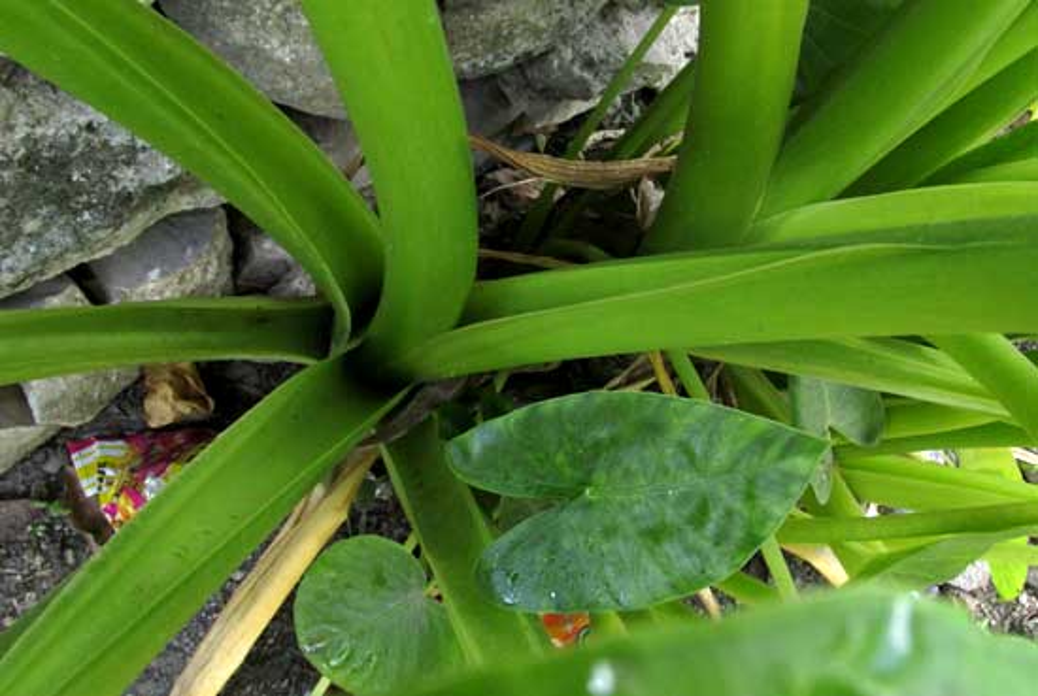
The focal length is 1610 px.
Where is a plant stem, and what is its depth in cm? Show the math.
Location: (778, 570)
Opposite edges: (767, 540), (791, 598)
Size in pixels = sqrt((791 - 767)**2 + (598 - 540)**2) = 63 px
Real size ~ 4.1 cm
Depth = focal length * real size / size in pixels = 1610 * 4.1 / 63 = 104.8 cm
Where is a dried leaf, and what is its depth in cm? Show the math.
Location: (578, 166)
Opposite edges: (472, 146), (672, 170)
Size in pixels = sqrt((672 - 472)**2 + (170 - 146)**2) = 201 px
Real size ~ 13.6 cm
Depth = focal length * real size / size in pixels = 1610 * 13.6 / 201 = 108.9 cm
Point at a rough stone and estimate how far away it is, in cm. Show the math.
Location: (168, 261)
Opposite edges: (89, 287), (229, 240)
Size in pixels = sqrt((229 - 89)**2 + (287 - 240)**2) = 148 px
Real size ~ 10.2 cm
Depth = focal length * real size / size in pixels = 1610 * 10.2 / 148 = 111.0 cm
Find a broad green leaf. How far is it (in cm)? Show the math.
Location: (629, 495)
Opposite edges: (470, 483), (814, 468)
Size in pixels = sqrt((814 - 470)**2 + (483 - 468)**2) = 344 px
Real size ~ 17.4 cm
Depth = focal length * real size / size in pixels = 1610 * 17.4 / 344 = 81.4 cm
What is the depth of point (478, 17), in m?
1.077
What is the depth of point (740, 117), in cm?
88.7
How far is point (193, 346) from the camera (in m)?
0.931
